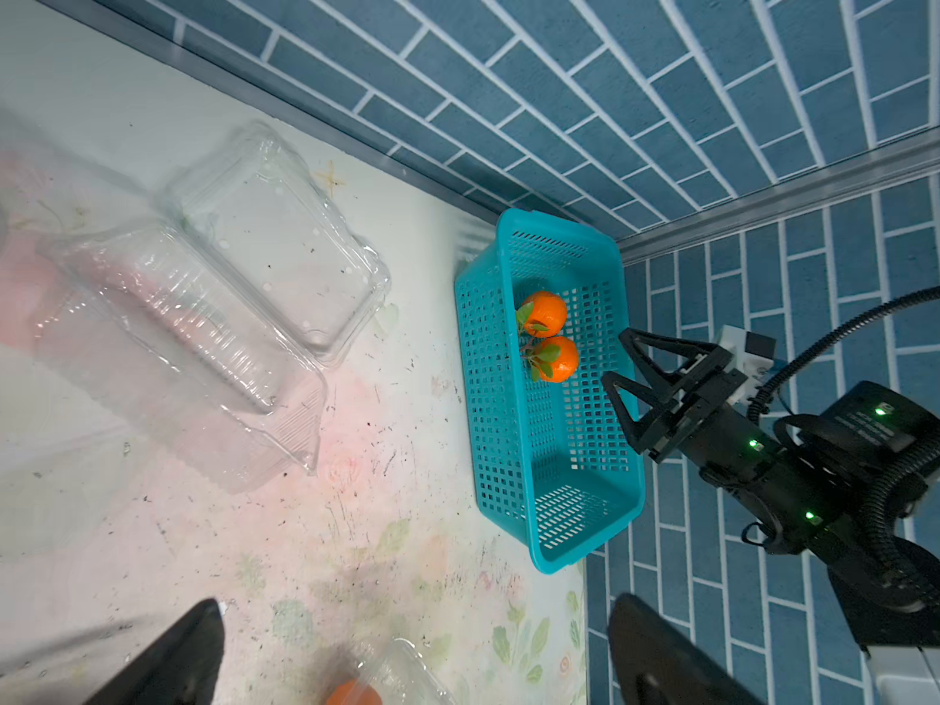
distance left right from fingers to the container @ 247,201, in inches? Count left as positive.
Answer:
5.8
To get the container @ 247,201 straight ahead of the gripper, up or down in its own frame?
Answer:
up
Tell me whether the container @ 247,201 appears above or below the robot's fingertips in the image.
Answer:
above
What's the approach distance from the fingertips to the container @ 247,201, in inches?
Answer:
12.1
